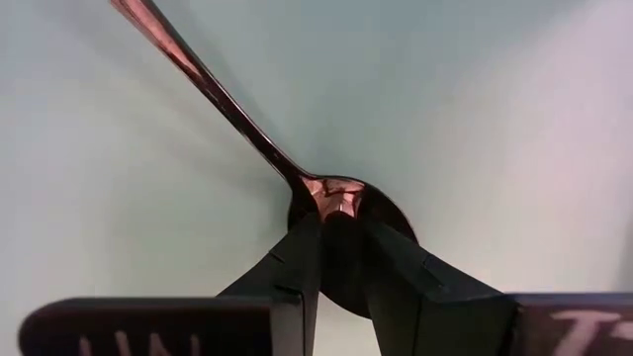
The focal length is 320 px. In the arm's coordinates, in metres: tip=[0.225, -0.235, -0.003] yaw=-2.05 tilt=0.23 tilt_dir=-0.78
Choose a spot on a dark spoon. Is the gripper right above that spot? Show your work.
Dark spoon: pixel (326, 202)
Where the gripper would land: (346, 231)
Offset right in the image ≈ -0.006 m
Offset up in the image ≈ 0.010 m
Image right, in the arm's axes = (cos(yaw), sin(yaw)) = (cos(-2.05), sin(-2.05)) = (-0.461, -0.887)
Image up, in the arm's axes = (-sin(yaw), cos(yaw)) = (0.887, -0.461)
Move = offset right × image right + offset up × image up = -0.006 × (-0.461, -0.887) + 0.010 × (0.887, -0.461) = (0.012, 0.001) m
Goal = tip + move = (0.225, -0.235) + (0.012, 0.001) = (0.237, -0.234) m
Distance to move = √(0.012² + 0.001²) = 0.012 m
Lined up (within 0.02 m)? 0.012 < 0.02, so yes
